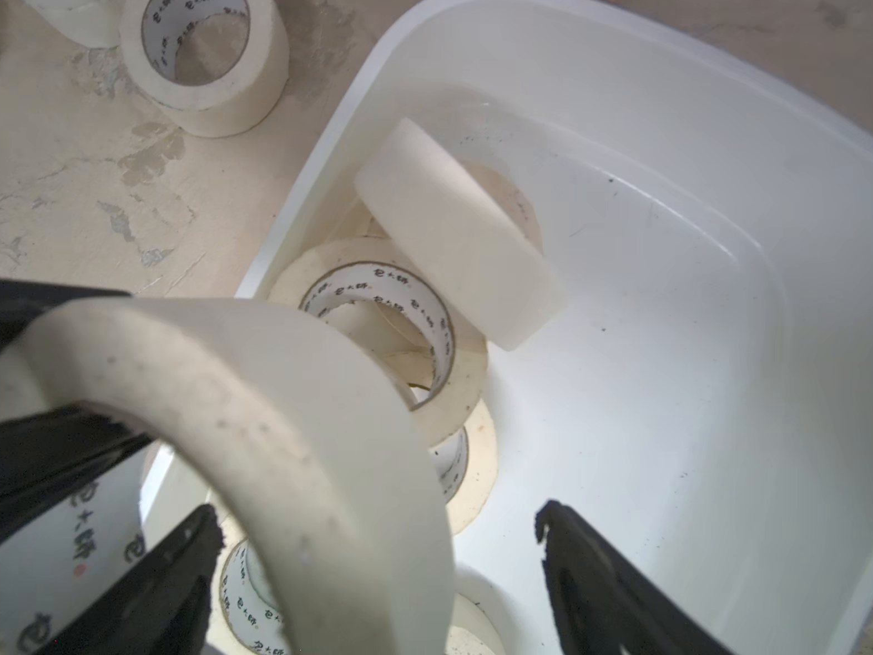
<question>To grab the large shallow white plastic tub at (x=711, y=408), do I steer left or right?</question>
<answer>right</answer>
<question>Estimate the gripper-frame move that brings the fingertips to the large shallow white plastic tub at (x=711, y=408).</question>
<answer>right: 23cm, then down: 9cm, then forward: 15cm</answer>
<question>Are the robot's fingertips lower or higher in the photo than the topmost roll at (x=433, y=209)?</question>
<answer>lower</answer>
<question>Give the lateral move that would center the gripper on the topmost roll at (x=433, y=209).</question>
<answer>right: 2cm</answer>
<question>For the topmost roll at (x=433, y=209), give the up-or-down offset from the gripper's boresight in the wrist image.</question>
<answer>up: 6cm</answer>
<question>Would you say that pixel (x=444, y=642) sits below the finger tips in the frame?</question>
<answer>yes</answer>
